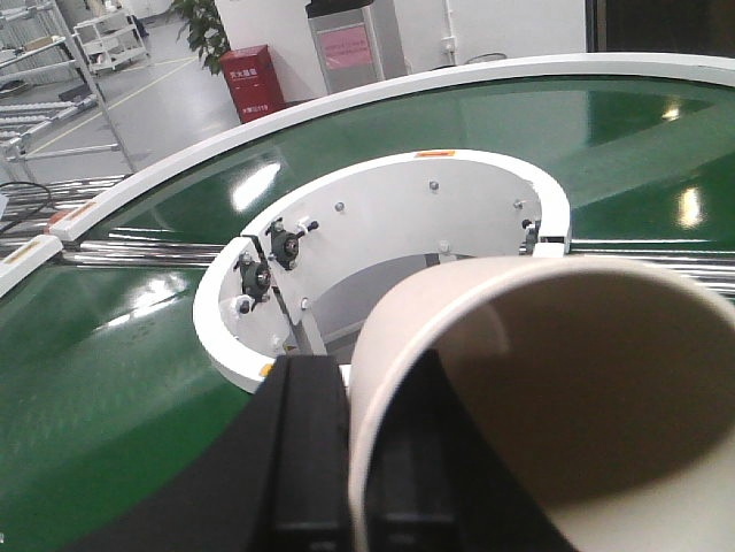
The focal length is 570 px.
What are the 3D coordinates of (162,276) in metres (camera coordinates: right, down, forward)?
(-0.354, 0.048, 1.039)

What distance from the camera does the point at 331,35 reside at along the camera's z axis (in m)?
3.166

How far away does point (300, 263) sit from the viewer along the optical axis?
1121 millimetres

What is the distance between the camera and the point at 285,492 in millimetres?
80

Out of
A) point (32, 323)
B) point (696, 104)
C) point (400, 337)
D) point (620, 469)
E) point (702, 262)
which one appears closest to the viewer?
point (400, 337)

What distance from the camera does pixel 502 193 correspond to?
1.008 metres

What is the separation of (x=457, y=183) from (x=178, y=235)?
575 mm

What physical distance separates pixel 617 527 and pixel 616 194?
86.9cm

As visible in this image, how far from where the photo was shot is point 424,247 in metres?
1.210

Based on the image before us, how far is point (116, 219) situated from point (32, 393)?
22.13 inches

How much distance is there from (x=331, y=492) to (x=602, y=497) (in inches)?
3.52

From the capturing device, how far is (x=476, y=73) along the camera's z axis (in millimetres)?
1504

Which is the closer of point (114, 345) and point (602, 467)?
point (602, 467)

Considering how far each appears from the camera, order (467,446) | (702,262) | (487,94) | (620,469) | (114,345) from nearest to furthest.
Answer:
(467,446) < (620,469) < (702,262) < (114,345) < (487,94)

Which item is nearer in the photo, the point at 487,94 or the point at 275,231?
the point at 275,231

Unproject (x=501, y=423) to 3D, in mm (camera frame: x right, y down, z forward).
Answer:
(46, 55, 180)

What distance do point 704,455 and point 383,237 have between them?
107.8 cm

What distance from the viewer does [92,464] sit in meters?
0.691

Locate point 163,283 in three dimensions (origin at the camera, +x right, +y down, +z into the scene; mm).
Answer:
(-345, 59, 1018)

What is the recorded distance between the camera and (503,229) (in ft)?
3.388

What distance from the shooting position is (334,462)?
8.5 centimetres

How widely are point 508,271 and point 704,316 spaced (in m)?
0.041

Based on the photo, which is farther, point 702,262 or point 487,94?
point 487,94
